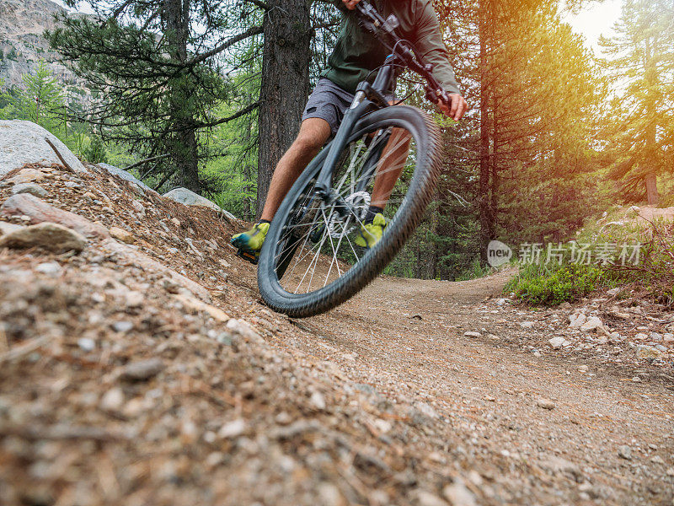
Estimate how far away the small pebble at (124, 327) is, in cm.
70.7
